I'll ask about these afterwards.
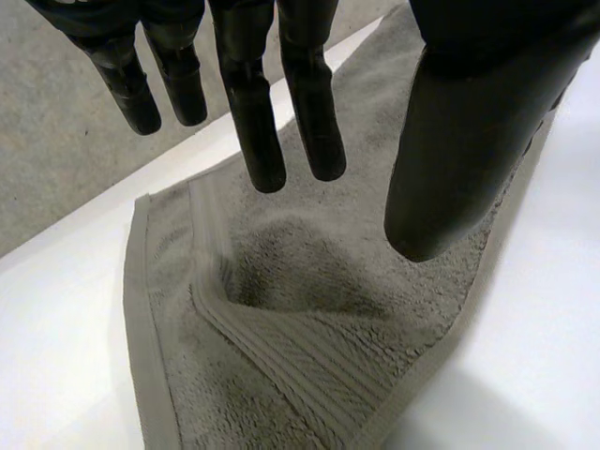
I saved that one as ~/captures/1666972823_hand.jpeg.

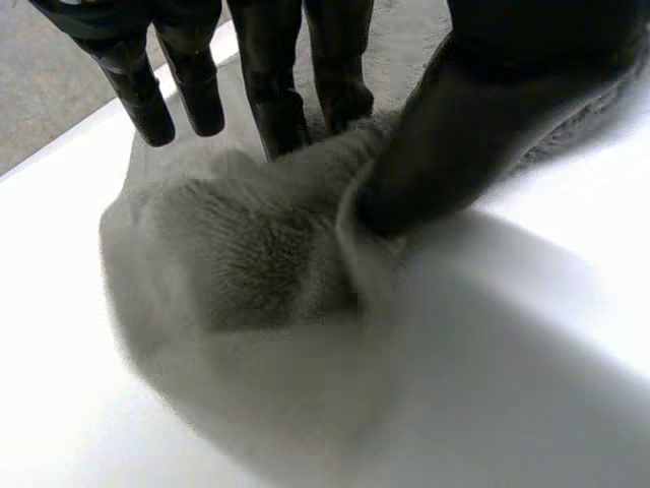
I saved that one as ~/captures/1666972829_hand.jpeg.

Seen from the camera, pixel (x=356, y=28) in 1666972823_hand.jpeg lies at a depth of 86.5 centimetres.
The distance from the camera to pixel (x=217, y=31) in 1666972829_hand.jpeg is 62.5 centimetres.
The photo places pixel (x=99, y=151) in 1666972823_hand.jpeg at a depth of 65.9 centimetres.
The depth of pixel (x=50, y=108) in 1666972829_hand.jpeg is 58.3 centimetres.
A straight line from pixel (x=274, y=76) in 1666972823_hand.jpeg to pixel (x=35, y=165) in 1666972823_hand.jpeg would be 48.1 centimetres long.
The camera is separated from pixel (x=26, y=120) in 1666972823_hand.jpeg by 59.2 centimetres.
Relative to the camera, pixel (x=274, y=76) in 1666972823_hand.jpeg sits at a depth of 78.8 centimetres.
